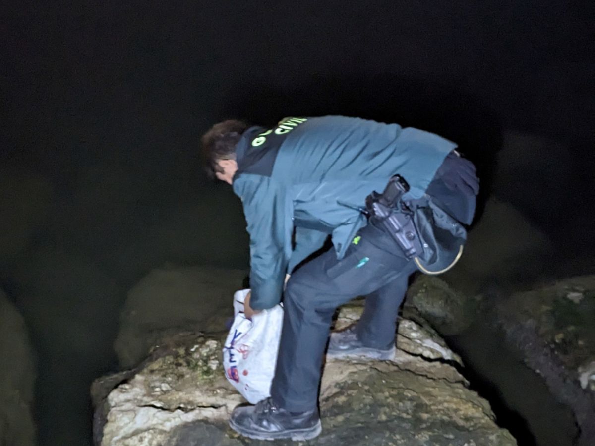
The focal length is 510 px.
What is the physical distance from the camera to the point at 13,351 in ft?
10.1

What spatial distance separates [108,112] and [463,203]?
637 cm

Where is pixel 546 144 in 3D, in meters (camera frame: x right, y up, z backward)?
(3.01, 0.94, -6.15)

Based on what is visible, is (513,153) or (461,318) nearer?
(461,318)

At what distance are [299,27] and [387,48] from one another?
1.57m

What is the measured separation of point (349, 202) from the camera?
1.74 metres

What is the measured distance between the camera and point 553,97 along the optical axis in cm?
738

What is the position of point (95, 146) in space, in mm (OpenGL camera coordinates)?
(-2451, 923, -6184)

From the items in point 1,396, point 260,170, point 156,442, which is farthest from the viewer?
point 1,396

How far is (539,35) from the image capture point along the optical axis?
8.56 m

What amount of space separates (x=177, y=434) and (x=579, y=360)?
2.27m

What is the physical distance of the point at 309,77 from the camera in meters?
7.83

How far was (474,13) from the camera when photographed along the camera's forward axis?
29.1 ft

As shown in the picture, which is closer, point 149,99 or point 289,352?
point 289,352

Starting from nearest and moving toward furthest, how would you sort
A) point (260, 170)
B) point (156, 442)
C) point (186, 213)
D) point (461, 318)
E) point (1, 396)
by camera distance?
point (260, 170), point (156, 442), point (1, 396), point (461, 318), point (186, 213)

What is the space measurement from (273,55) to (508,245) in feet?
17.8

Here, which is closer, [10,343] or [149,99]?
[10,343]

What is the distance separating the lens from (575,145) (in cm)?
618

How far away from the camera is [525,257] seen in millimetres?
4164

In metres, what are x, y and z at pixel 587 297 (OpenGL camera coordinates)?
(1.92, -0.49, -3.37)

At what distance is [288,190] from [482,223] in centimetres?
340

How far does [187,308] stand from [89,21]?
729cm

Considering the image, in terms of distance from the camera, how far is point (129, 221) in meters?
4.71
